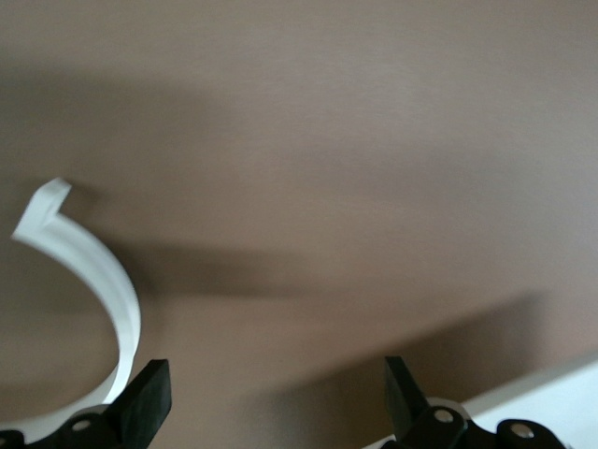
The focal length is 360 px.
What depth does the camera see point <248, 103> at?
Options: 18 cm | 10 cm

18 cm

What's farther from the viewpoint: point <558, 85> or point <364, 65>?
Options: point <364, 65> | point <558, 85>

point <558, 85>

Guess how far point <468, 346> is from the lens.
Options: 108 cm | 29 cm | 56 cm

29 cm

